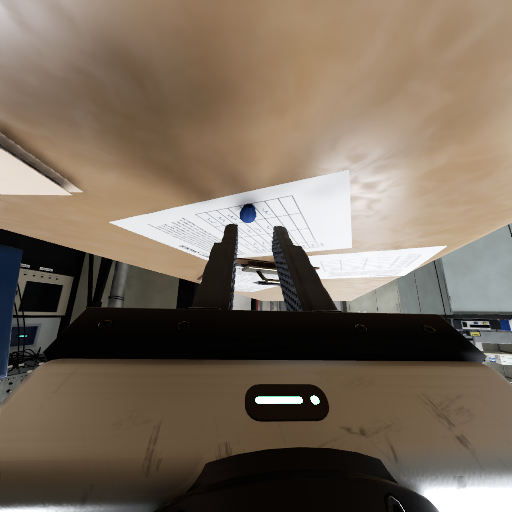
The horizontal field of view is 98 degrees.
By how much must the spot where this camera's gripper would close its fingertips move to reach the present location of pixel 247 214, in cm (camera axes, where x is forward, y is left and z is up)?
(1.5, 0.8, 2.4)

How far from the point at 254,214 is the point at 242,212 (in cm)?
1.2

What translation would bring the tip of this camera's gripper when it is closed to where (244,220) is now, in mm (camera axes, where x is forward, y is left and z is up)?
(21, 11, 19)

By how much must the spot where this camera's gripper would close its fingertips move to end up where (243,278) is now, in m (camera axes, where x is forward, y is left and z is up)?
(0.412, 0.034, -0.081)

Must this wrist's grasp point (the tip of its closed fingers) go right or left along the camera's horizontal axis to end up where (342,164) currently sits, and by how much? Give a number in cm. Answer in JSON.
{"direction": "right", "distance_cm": 6.5}

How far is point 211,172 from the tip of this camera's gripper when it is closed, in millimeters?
68

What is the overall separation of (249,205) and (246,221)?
0.056ft

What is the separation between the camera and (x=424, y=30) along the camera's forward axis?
87mm

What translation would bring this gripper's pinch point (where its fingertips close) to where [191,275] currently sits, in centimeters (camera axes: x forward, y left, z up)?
(44.3, 18.9, -7.5)

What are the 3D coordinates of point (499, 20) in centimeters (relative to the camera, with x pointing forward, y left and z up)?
(8.4, -9.2, 8.9)

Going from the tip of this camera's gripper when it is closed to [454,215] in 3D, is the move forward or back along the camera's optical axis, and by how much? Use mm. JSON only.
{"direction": "forward", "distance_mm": 34}

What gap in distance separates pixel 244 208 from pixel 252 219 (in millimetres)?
14

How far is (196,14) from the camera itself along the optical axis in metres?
0.08

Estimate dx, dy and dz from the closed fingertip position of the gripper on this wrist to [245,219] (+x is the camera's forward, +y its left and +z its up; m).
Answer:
(0.019, 0.010, 0.020)

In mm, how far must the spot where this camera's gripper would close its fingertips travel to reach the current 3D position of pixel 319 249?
198

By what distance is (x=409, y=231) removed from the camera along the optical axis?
0.948 feet

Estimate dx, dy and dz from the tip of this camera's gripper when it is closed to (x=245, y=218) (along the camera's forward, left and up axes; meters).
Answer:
(0.018, 0.010, 0.021)

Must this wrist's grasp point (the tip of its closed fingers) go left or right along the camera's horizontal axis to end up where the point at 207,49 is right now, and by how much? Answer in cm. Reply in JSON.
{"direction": "left", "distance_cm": 2.0}

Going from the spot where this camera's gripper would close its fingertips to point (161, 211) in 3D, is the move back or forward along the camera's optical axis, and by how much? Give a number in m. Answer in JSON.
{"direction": "forward", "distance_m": 0.037}

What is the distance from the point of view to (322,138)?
0.14 m
